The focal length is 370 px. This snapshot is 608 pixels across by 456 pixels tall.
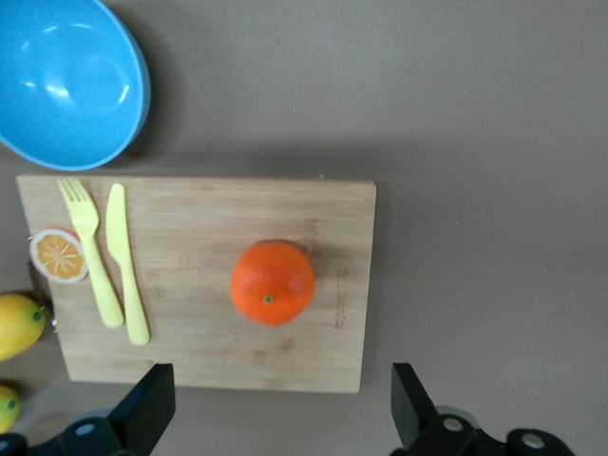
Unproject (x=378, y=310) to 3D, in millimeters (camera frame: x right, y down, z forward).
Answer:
(75, 82, 386)

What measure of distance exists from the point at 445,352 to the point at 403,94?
27.4cm

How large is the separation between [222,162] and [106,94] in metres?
0.11

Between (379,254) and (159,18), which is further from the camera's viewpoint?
(379,254)

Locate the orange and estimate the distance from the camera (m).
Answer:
(272, 282), 0.303 m

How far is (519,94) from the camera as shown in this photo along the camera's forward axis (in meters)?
0.31

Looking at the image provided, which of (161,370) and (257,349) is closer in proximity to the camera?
(161,370)

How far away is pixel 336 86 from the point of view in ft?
1.02

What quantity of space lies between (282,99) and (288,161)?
53 mm

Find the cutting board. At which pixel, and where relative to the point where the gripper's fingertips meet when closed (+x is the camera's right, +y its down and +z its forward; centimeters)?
(190, 342), offset (-11.4, 5.6, 22.9)

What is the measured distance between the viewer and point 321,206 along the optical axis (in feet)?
1.10

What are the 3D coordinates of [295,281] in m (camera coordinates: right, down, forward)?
(-0.009, 0.041, 0.309)

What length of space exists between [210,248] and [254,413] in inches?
8.78

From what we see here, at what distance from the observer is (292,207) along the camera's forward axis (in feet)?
1.11

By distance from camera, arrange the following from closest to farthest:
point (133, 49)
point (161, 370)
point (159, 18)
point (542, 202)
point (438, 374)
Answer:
point (161, 370)
point (133, 49)
point (159, 18)
point (542, 202)
point (438, 374)

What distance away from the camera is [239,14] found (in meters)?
0.29

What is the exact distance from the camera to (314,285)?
364 millimetres

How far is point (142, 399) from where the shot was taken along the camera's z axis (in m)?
0.12

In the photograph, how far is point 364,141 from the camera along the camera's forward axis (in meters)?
0.33
